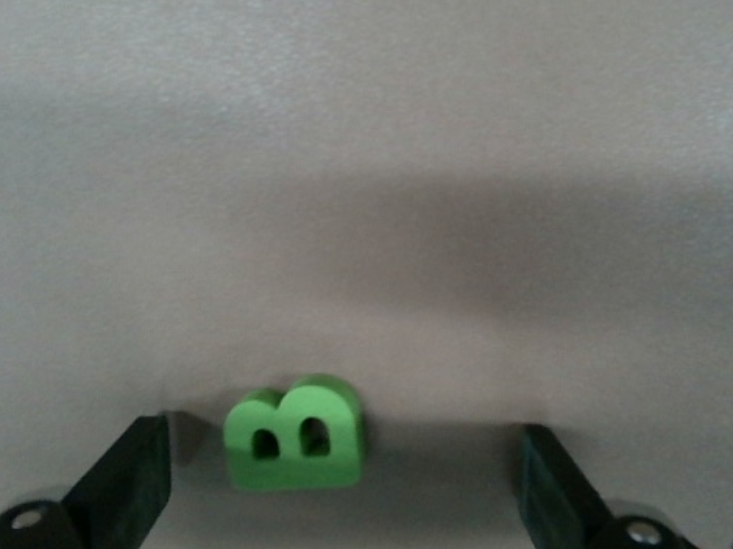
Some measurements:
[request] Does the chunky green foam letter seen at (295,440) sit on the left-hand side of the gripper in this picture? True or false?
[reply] true
